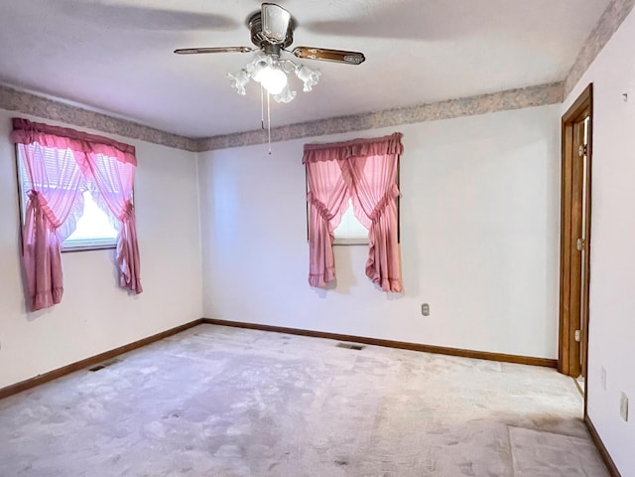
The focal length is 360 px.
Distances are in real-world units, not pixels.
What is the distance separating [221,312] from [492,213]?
343cm

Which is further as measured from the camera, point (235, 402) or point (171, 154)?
point (171, 154)

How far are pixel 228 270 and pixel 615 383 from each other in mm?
3890

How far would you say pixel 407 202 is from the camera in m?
3.59

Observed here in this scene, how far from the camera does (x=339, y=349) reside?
3689mm

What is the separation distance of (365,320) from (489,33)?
9.11 feet

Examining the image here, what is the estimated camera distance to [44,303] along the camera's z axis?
118 inches

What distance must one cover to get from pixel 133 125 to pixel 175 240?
1.38 m

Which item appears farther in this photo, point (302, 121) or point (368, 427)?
point (302, 121)

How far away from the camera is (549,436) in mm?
2160

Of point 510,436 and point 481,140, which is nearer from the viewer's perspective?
point 510,436

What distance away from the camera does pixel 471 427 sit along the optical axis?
2.27m

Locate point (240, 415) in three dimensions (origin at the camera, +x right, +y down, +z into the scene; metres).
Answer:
(-0.53, 1.22, 2.46)

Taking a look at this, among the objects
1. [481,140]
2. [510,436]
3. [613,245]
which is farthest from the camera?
[481,140]

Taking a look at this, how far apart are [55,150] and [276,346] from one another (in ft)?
9.10

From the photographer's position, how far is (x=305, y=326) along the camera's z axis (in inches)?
165

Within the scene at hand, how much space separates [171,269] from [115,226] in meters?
0.92

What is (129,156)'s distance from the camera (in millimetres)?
3744

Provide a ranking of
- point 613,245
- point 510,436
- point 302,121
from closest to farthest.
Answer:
point 613,245
point 510,436
point 302,121

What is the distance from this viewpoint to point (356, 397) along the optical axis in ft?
8.79

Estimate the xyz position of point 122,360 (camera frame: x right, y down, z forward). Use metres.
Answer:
(-1.93, 1.20, 3.54)

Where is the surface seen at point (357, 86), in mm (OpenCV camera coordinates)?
(335, -1260, 2973)

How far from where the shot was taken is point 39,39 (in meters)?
2.11
